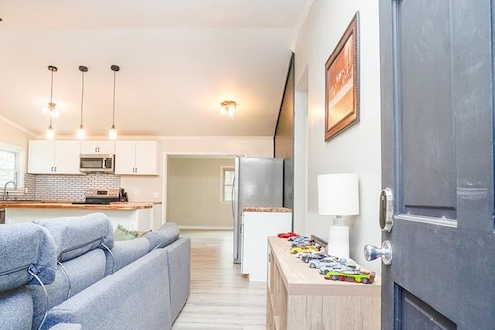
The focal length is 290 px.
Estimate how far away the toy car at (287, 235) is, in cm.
233.4
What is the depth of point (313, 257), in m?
1.442
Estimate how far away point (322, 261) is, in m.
1.329
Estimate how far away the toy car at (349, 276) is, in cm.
106.6
